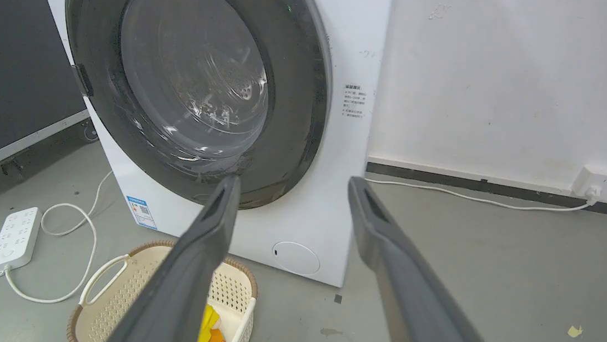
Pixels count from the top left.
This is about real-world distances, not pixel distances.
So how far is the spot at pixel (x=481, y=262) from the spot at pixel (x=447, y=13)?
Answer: I get 673 mm.
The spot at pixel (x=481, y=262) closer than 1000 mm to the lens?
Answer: yes
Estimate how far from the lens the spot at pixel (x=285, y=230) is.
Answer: The spot at pixel (x=285, y=230) sits about 581 mm away.
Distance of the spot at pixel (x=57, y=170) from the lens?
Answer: About 1059 mm from the camera.
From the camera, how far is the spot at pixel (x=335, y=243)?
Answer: It's about 556 mm away.
